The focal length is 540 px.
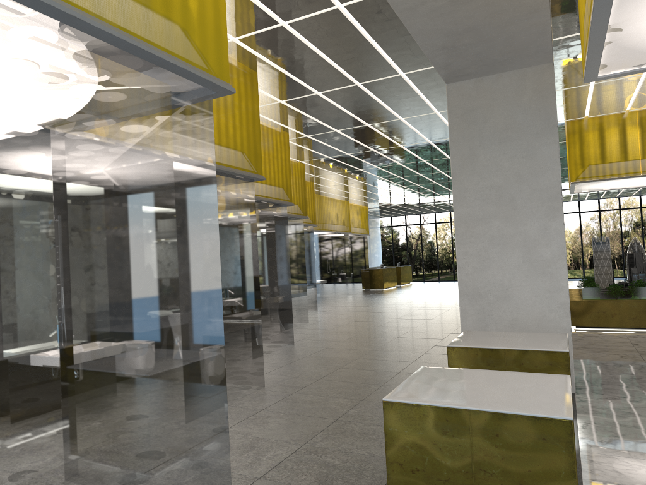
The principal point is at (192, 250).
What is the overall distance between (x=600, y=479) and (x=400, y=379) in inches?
188

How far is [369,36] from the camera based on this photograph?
8868 mm

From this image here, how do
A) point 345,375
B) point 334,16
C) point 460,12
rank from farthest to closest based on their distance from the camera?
point 345,375 > point 334,16 > point 460,12

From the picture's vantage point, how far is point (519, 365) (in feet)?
21.1

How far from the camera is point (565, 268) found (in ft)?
28.5

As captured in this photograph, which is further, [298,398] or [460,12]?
[298,398]

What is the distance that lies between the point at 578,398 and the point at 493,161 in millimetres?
4002

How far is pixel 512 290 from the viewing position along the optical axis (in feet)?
29.9

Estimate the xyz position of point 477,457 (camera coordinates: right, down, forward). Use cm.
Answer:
(213, 154, 403)

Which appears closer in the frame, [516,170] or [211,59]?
[211,59]

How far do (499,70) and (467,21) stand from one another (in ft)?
8.23

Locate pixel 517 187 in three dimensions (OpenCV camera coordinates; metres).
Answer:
(5.48, -1.06, 9.07)

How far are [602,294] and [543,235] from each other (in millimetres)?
8785

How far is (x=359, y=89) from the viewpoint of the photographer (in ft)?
37.6

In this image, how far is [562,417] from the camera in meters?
3.73

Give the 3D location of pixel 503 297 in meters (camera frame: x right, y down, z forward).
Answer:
(5.31, 0.80, 9.20)

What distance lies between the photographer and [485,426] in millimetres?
3995

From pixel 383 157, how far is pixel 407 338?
7267mm

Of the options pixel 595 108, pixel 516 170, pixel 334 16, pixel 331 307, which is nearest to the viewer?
pixel 334 16

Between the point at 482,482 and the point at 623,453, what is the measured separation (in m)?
3.41

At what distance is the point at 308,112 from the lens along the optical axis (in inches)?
516

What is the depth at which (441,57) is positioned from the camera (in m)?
8.36

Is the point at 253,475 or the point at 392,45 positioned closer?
the point at 253,475
